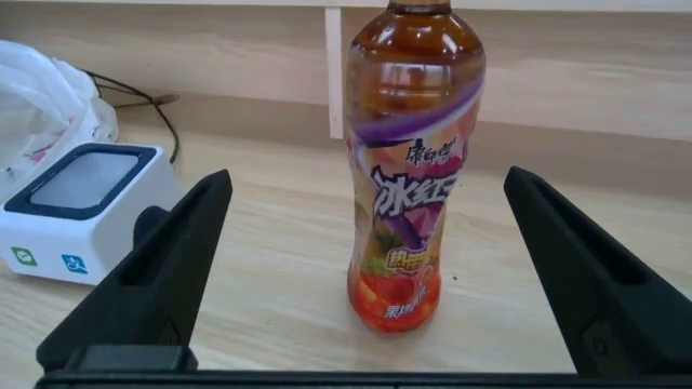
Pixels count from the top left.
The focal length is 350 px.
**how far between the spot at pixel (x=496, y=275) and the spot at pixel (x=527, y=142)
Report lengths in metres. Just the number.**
0.219

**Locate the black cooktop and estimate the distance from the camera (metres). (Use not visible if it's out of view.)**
not visible

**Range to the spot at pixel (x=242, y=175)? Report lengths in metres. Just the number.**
0.383

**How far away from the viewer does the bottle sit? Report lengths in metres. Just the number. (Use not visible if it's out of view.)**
0.147

